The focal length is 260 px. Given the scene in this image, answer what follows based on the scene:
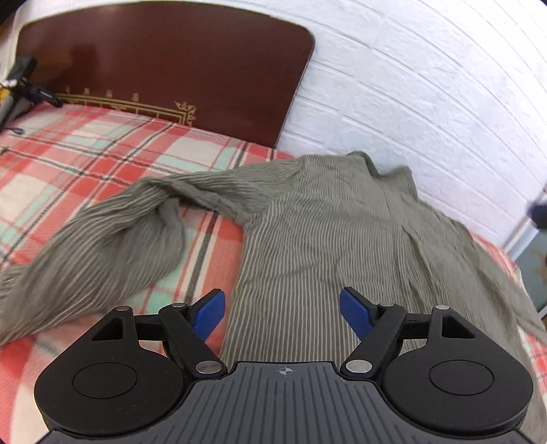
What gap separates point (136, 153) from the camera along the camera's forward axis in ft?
1.05

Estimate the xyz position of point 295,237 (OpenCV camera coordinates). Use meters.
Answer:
(0.013, 0.009, 0.271)

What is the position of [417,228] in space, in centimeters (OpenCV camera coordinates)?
(23.1, -0.3, 39.5)

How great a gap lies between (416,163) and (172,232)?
1.671 feet

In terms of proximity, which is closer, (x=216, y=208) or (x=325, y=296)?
(x=325, y=296)

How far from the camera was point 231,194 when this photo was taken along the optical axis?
289 mm

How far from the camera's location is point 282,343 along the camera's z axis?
0.595 ft

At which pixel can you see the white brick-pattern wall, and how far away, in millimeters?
[427,102], 410 millimeters

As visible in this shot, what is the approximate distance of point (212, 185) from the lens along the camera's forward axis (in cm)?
27.7

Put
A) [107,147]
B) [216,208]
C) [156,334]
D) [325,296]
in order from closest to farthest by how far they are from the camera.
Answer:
[156,334]
[325,296]
[216,208]
[107,147]

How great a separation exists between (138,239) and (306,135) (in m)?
0.39

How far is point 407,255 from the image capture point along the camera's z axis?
0.33m

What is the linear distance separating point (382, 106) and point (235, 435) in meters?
0.52

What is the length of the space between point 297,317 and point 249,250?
0.08m

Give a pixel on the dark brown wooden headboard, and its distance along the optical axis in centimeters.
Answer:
[164,61], 37.0 centimeters

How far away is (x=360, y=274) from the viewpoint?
0.27 m

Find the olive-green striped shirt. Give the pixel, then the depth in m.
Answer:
[325, 232], 0.302 m

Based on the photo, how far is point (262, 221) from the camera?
27.2 cm

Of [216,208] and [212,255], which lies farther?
[216,208]

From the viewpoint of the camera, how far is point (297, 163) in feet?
1.30
